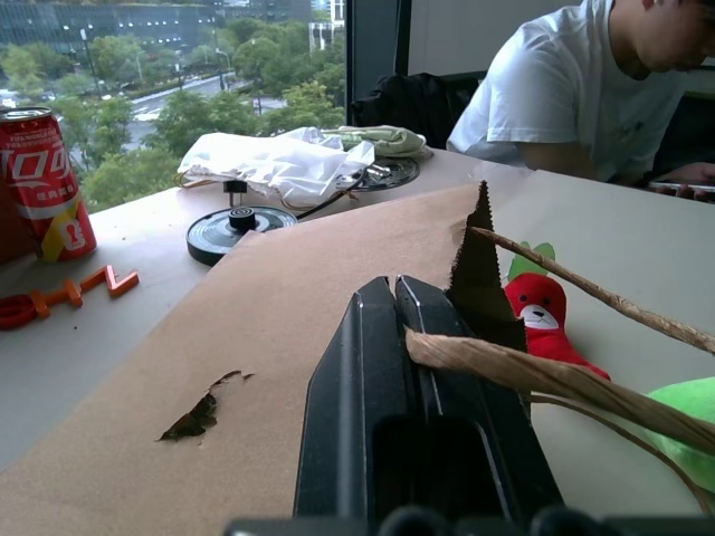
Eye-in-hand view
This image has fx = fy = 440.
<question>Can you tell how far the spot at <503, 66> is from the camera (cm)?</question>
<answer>about 84.4 centimetres</answer>
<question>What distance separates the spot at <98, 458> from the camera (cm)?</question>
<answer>about 11.8 centimetres</answer>
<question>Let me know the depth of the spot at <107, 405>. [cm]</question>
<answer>about 13.7 centimetres</answer>
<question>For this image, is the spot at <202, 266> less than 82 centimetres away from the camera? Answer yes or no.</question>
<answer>yes</answer>
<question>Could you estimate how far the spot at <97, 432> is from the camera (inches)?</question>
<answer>about 5.0 inches</answer>
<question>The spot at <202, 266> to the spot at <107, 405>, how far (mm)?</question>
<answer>about 303 millimetres</answer>
